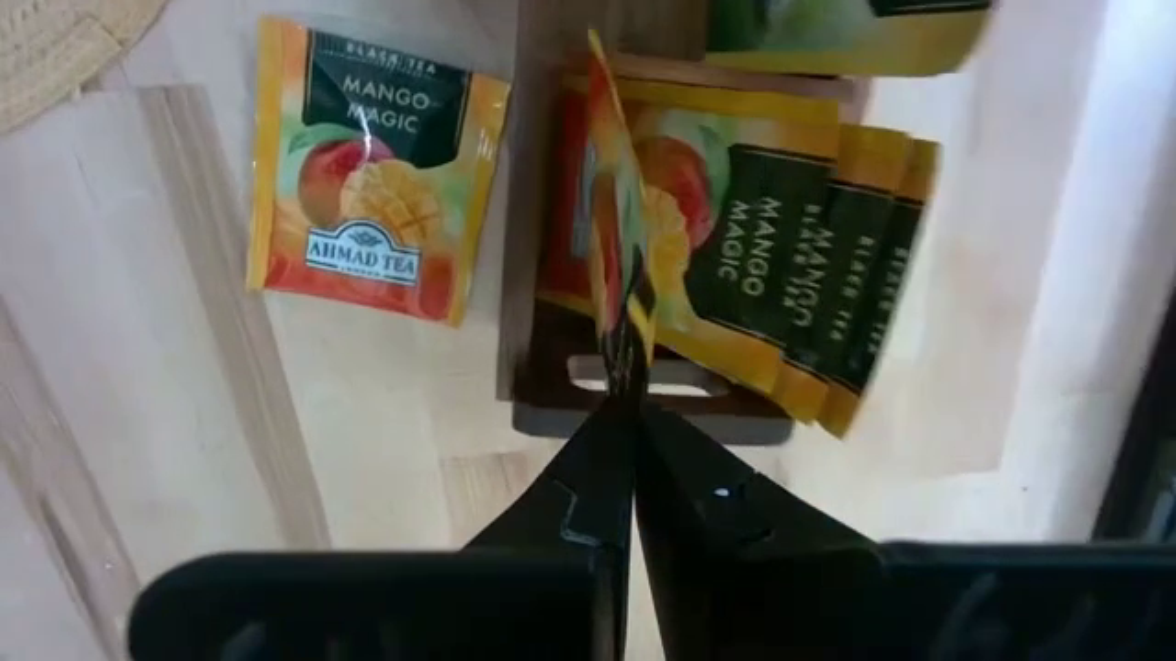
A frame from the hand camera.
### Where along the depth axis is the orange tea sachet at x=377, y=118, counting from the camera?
around 16.5 cm

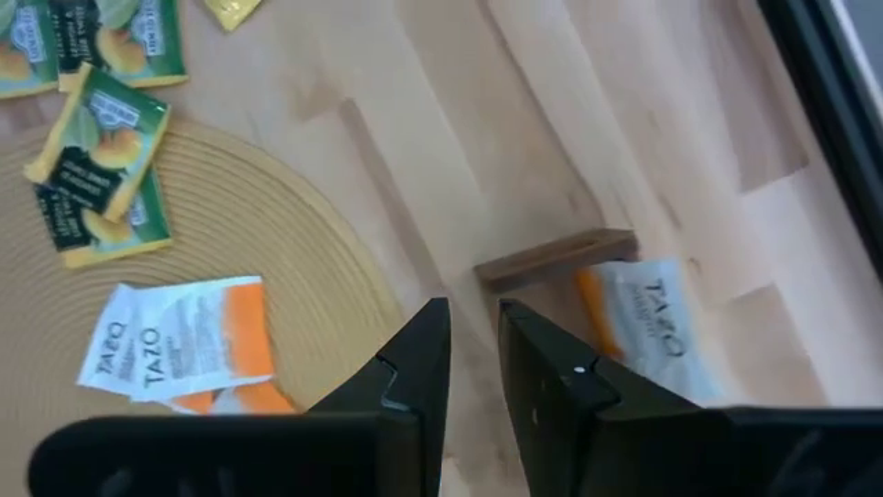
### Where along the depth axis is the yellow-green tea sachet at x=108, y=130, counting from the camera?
around 26.1 cm

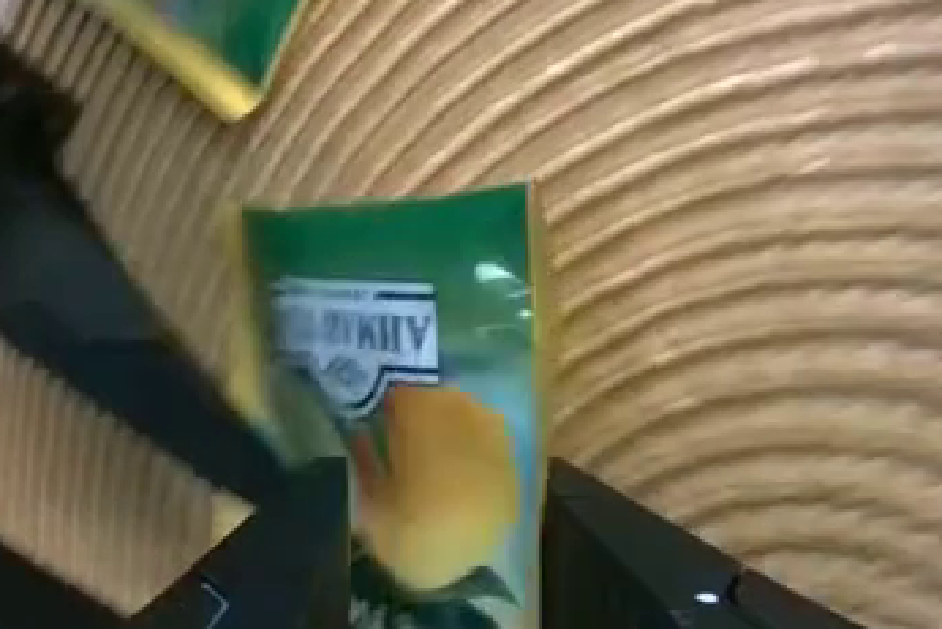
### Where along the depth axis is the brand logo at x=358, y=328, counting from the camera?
around 11.1 cm

